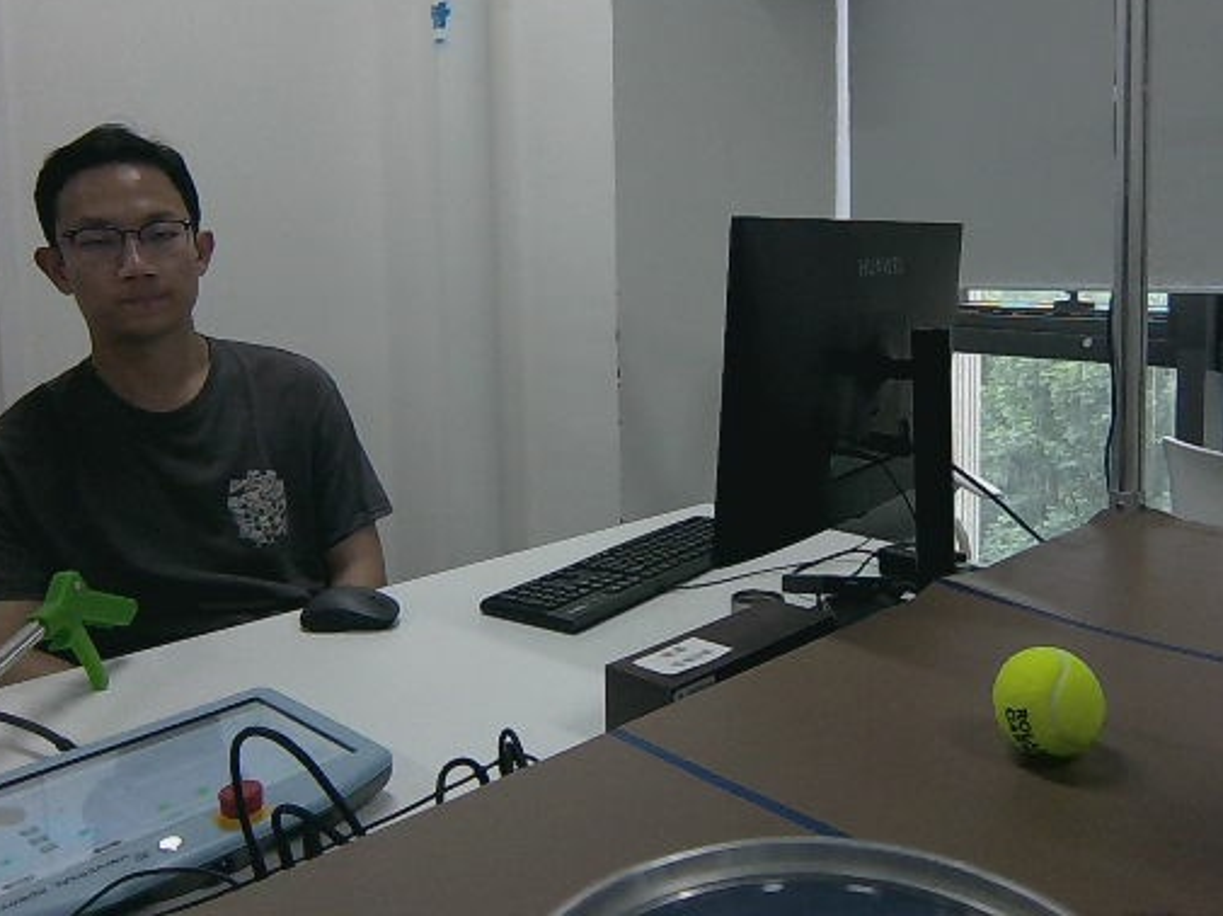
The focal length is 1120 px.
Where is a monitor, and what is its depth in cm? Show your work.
Location: (829, 444)
Edge pixels: (833, 526), (844, 221)
Span in the image = sqrt((844 - 833)**2 + (526 - 221)**2) = 305 px
Real span ~ 31.3 cm
Depth = focal length * real span / span in the image = 1120 * 31.3 / 305 = 114.9 cm
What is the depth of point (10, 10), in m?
2.019
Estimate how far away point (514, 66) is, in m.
2.492
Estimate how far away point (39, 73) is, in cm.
205.8
